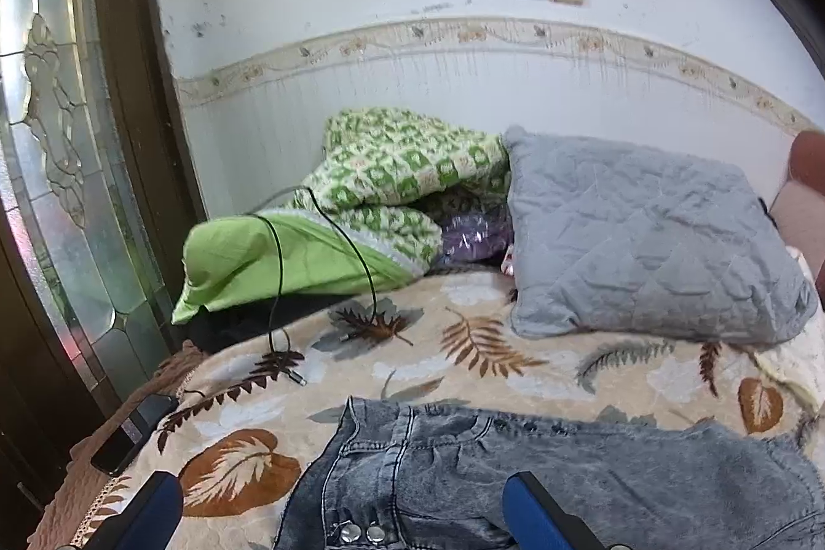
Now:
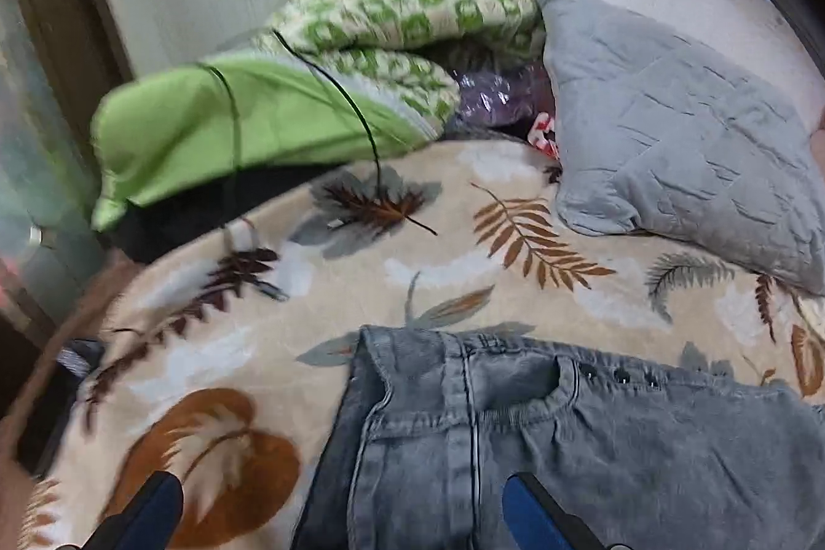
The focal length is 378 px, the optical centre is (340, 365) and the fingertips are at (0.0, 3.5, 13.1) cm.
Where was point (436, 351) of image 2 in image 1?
[393, 413]
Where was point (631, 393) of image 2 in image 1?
[535, 437]
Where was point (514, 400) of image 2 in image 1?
[433, 435]
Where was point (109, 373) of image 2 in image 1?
[182, 414]
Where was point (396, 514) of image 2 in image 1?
[349, 488]
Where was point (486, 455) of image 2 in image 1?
[406, 459]
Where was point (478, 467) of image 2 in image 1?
[399, 464]
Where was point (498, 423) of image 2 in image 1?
[420, 445]
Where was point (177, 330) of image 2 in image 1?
[231, 396]
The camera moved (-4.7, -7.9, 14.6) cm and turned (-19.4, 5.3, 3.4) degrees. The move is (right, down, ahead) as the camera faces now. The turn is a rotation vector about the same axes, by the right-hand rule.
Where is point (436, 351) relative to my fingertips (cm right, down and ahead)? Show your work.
Match in image 1: (393, 413)
Lens distortion: small
Without the rotation = (393, 413) rotated by (19.4, -5.3, -3.4) degrees = (357, 281)
Shift in x = 357 - 436 = -79 px
Pixels from centre = 357 - 340 = 17 px
Depth = (focal length · move right - pixels from centre · move ahead) / shift = (378 · (-4.7) - 17 · 14.6) / (-79) = (-1776.6 - 248.2) / (-79) = -2024.8 / (-79) = 25.6 cm
Right of the camera ≈ 6.7 cm
Down from the camera ≈ -1.0 cm
From the fingertips = (right, down, depth) - fingertips = (6.7, -1.0, 25.6) - (0.0, 3.5, 13.1) = (6.7, -4.5, 12.5) cm
Between the fingers? no
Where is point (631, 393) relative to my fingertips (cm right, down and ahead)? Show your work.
Match in image 1: (535, 437)
Lens distortion: too large to triangulate
Estimated depth ≈ 21.3 cm
Right of the camera ≈ 21.0 cm
Down from the camera ≈ 2.0 cm
From the fingertips = (right, down, depth) - fingertips = (21.0, 2.0, 21.3) - (0.0, 3.5, 13.1) = (21.0, -1.5, 8.2) cm
Between the fingers? no
